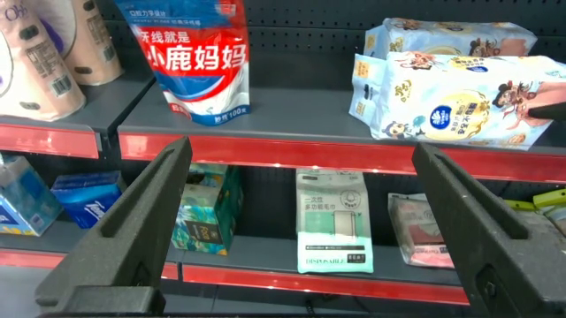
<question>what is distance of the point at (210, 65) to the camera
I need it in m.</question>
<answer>Estimated at 0.362 metres.</answer>
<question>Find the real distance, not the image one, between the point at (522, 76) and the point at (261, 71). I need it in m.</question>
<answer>Straight line: 0.376 metres.</answer>
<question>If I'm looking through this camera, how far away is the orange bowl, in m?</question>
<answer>There isn't an orange bowl in this view.</answer>
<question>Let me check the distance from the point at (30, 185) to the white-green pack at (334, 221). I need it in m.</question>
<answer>approx 0.688 metres</answer>
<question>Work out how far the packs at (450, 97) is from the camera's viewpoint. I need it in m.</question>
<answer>The depth is 0.334 metres.</answer>
